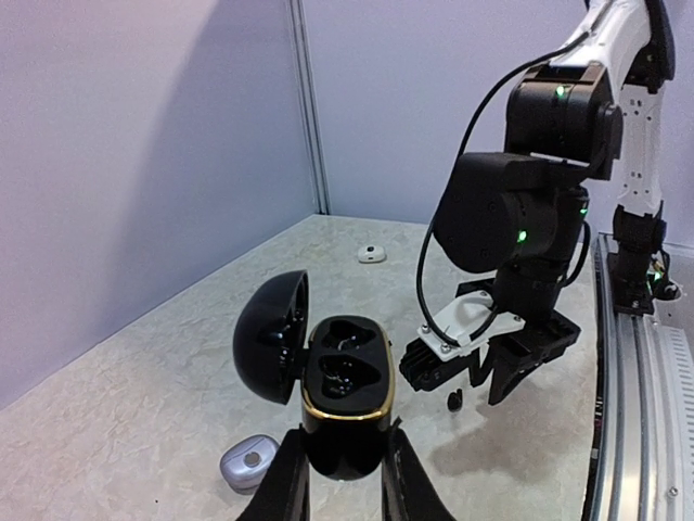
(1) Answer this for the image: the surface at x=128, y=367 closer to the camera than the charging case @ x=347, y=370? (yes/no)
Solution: no
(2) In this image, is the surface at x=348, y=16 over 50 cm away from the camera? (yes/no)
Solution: yes
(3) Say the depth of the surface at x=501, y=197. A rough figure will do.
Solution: 18 cm
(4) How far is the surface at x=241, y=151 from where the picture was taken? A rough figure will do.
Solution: 79 cm
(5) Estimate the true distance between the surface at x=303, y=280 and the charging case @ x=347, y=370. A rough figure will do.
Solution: 3 cm
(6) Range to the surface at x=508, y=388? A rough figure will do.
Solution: 29 cm
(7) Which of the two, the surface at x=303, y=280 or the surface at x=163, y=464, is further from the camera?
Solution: the surface at x=163, y=464
